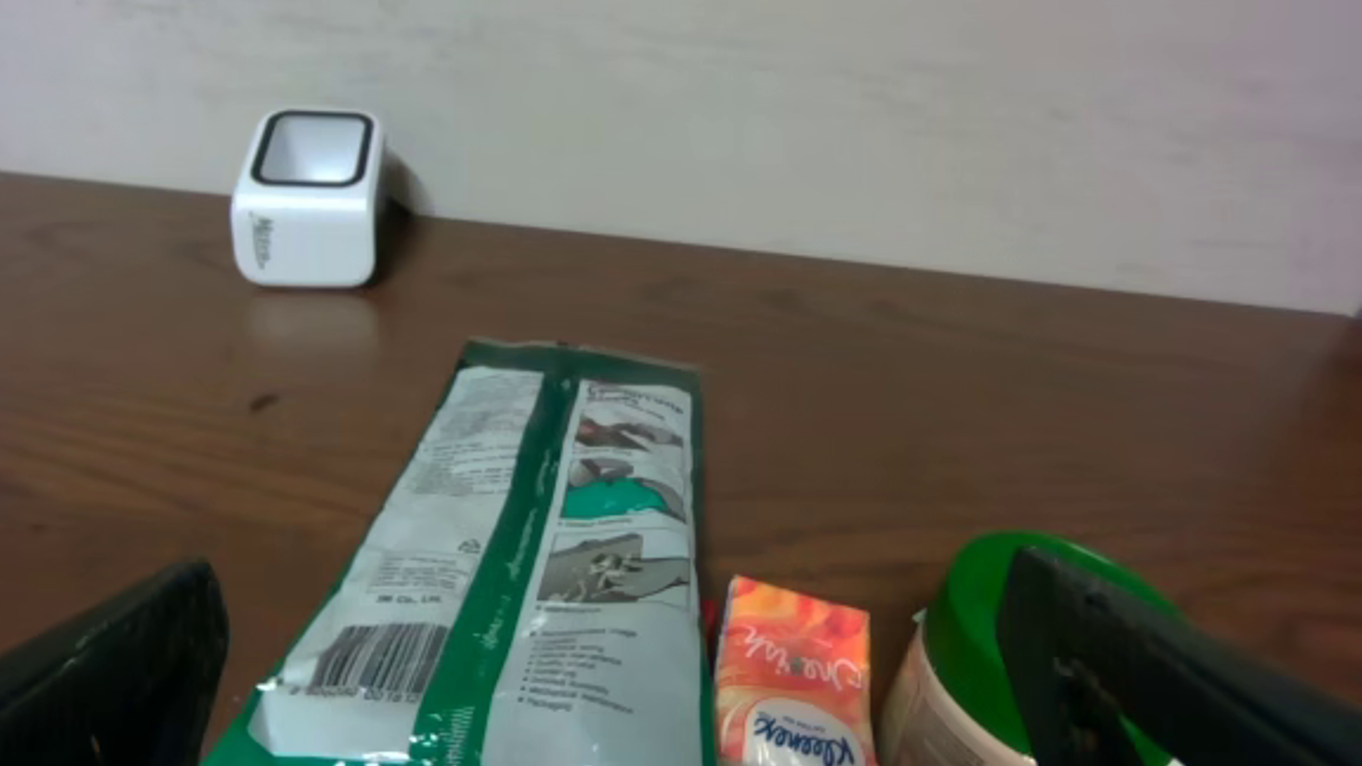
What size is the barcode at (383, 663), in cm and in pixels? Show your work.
Actual size ~ 3.7 cm
Endpoints: (318, 663), (436, 663)
Size in the image = 436 - 318 = 118 px
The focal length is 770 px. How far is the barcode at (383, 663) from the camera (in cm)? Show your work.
Depth = focal length * actual size / size in the image = 770 * 3.7 / 118 = 24.1 cm
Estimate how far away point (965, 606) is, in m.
0.211
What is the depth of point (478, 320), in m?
0.489
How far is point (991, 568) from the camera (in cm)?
22.3
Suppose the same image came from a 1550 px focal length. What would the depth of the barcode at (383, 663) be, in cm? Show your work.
Depth = focal length * actual size / size in the image = 1550 * 3.7 / 118 = 48.6 cm
